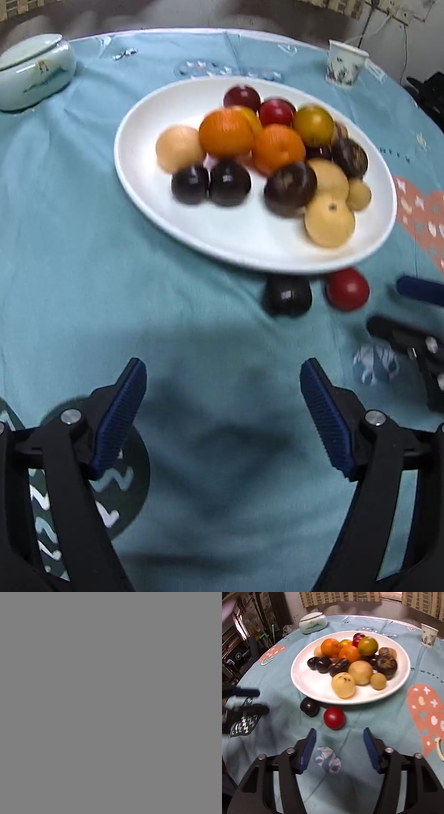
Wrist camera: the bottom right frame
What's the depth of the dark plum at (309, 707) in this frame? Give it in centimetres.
around 16.2 centimetres
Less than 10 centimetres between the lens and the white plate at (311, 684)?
no
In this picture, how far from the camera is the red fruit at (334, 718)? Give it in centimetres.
around 14.0 centimetres
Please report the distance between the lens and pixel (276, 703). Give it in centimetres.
around 20.6 centimetres
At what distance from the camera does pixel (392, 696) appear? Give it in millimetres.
around 157 millimetres
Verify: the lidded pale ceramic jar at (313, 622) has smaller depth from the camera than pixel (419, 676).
no
